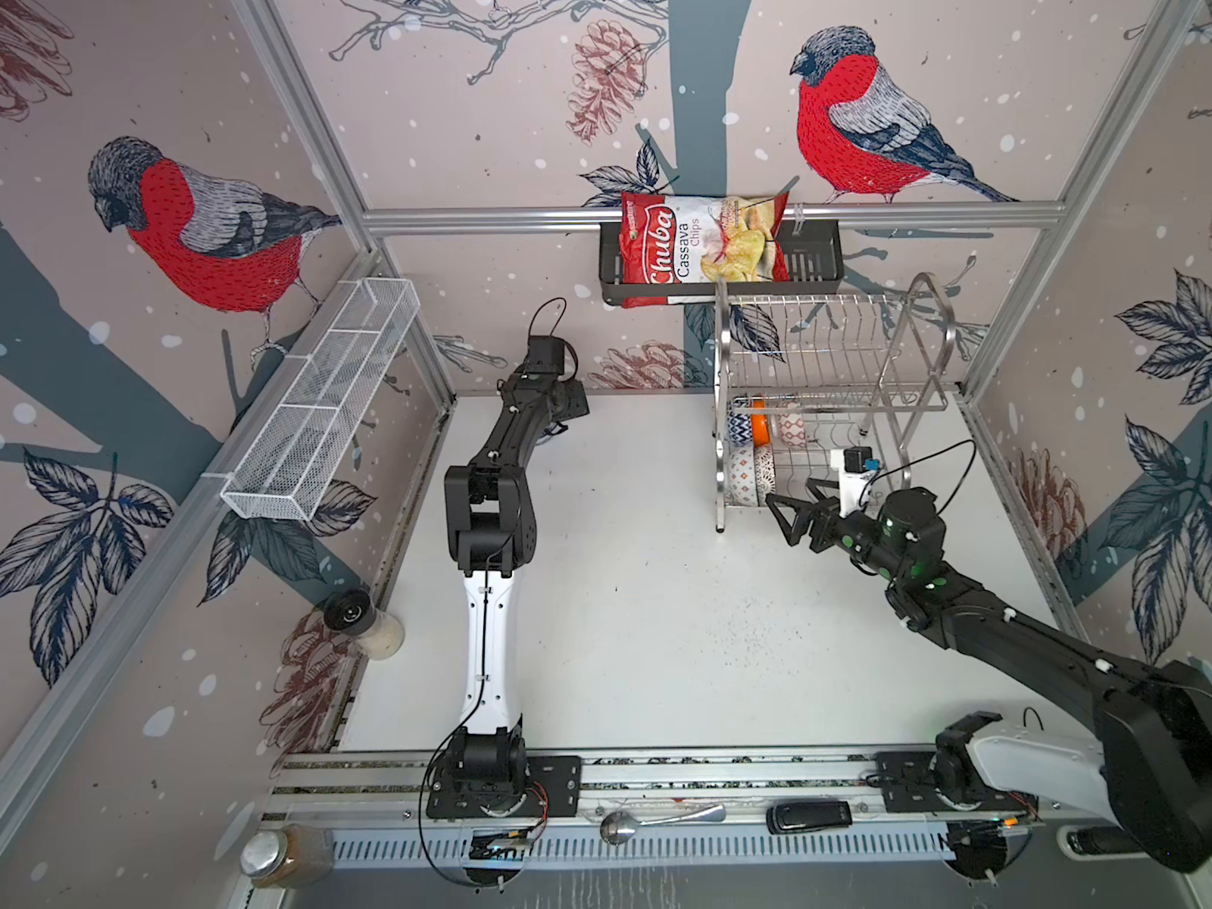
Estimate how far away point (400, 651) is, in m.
0.869
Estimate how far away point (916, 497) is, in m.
0.656
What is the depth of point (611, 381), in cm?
128.5
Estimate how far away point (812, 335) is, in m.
1.160
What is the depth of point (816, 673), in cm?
85.5
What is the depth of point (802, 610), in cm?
91.2
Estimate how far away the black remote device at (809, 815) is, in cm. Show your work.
Actual span ≈ 11.3 cm
Endpoints: (766, 820), (852, 810)
Apparent span = sqrt((852 - 766)^2 + (820 - 810)^2) = 87 px
Focal length ≈ 550 px
Distance from the camera = focal length * actual span / apparent span = 550 * 11.3 / 87 = 71.4 cm
